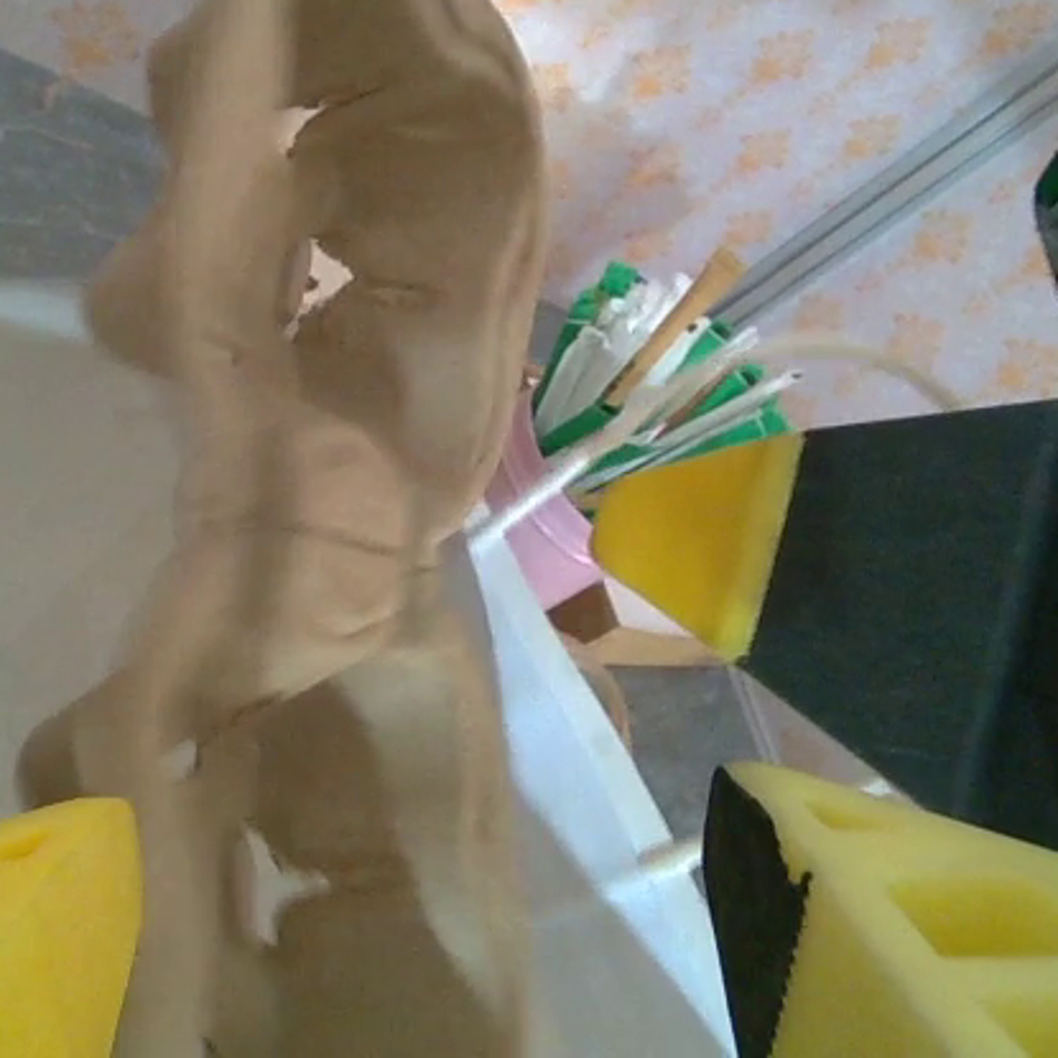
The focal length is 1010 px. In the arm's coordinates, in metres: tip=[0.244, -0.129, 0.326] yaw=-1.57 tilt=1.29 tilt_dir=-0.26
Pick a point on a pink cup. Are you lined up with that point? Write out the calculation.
Pink cup: at (549, 541)
Spot straight below the gripper: left of the image
Gap right in the image ≈ 0.239 m
Gap up in the image ≈ 0.255 m
Image right, in the arm's axes = (cos(yaw), sin(yaw)) = (cos(-1.57), sin(-1.57)) = (0.001, -1.000)
Image up, in the arm's axes = (-sin(yaw), cos(yaw)) = (1.000, 0.001)
Move = gap right × image right + gap up × image up = 0.239 × (0.001, -1.000) + 0.255 × (1.000, 0.001) = (0.255, -0.239) m
New position = tip + move = (0.244, -0.129) + (0.255, -0.239) = (0.499, -0.368) m
Distance to move = √(0.255² + (-0.239)²) = 0.349 m
Lined up (within 0.02 m)? 0.349 ≥ 0.02, so no
